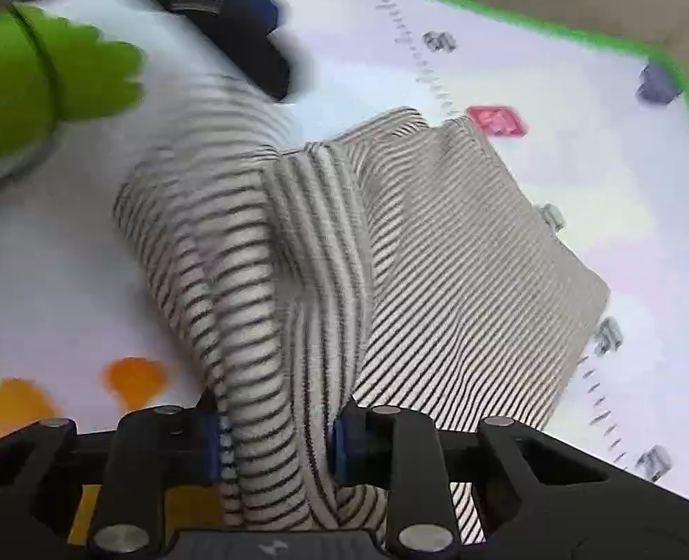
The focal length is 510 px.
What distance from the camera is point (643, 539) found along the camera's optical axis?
0.052 metres

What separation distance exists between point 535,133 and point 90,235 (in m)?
0.324

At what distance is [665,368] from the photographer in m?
0.307

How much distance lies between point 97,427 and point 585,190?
1.184ft

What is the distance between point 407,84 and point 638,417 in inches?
10.85

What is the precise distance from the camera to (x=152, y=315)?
0.207 m

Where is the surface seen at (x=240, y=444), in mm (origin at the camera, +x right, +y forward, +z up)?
(-25, 120, -41)

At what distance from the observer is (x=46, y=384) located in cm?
17.7

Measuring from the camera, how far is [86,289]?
0.661 feet

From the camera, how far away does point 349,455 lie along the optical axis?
3.92 inches

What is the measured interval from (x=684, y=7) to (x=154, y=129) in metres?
0.450

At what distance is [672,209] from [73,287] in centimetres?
45.0

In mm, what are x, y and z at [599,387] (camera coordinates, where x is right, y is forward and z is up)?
(153, 277, -65)

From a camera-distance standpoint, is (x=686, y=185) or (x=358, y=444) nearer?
(x=358, y=444)

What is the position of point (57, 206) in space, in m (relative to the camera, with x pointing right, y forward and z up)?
(-0.135, 0.214, 0.034)

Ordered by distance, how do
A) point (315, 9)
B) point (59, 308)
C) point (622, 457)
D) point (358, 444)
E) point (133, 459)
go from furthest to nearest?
point (315, 9) > point (622, 457) > point (59, 308) > point (358, 444) > point (133, 459)

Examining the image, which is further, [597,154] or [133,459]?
[597,154]

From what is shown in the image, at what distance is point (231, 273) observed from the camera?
130 mm

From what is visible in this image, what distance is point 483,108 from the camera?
36.5 cm

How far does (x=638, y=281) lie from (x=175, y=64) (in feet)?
1.162

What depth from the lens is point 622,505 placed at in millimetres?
59

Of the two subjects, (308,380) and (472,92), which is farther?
(472,92)

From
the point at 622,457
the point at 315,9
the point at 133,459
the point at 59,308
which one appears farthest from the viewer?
the point at 315,9
